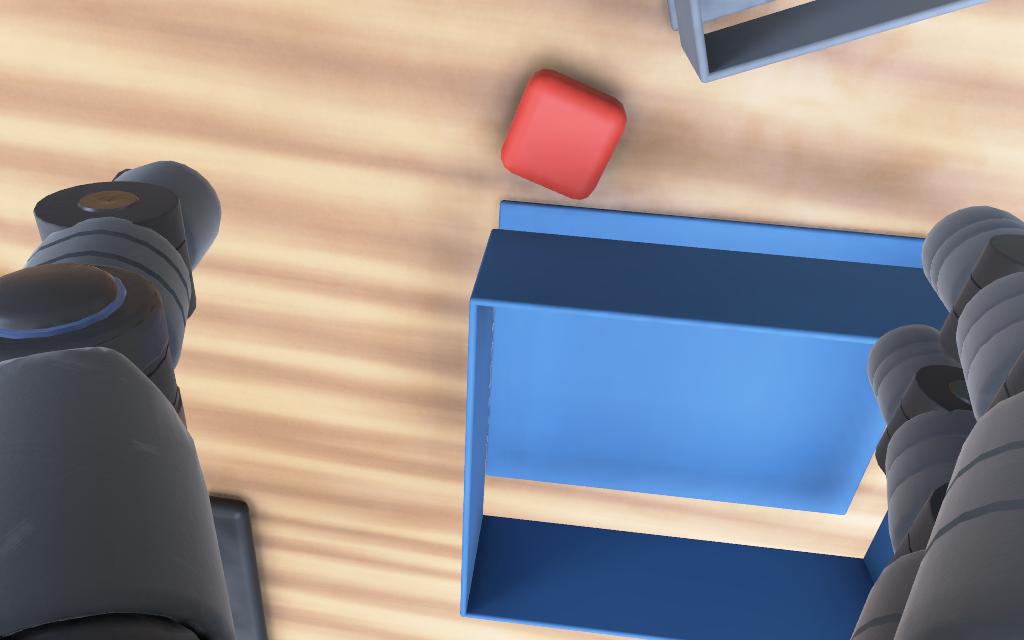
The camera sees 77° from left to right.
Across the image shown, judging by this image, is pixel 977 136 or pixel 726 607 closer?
pixel 977 136

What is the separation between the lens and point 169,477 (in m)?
0.072

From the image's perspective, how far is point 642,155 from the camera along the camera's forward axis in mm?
298

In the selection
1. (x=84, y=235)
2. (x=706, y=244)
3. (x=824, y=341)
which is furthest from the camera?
(x=824, y=341)

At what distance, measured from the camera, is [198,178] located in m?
0.149

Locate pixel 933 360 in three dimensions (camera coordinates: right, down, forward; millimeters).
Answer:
(91, 9, 141)

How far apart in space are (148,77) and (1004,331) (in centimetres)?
33.6

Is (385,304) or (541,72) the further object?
(385,304)

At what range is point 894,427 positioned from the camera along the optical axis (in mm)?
136

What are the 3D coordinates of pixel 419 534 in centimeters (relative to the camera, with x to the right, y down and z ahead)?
(-6.3, 14.6, 44.2)

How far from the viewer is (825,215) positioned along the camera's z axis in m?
0.304

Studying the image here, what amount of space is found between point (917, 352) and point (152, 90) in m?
0.324

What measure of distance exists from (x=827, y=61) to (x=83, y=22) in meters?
0.325

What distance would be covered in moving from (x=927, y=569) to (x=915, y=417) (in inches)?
3.03

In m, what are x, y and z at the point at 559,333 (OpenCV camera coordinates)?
(0.025, 0.007, 0.346)

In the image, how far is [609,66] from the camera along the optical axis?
11.01 inches

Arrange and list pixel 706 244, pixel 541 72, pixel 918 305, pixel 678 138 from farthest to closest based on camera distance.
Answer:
1. pixel 706 244
2. pixel 678 138
3. pixel 541 72
4. pixel 918 305

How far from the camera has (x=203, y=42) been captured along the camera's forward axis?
290 millimetres

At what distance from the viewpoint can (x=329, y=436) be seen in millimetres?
404

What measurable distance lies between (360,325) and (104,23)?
181 mm

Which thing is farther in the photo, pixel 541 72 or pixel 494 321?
pixel 494 321

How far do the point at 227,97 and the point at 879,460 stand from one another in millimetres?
298

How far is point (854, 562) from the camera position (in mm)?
360
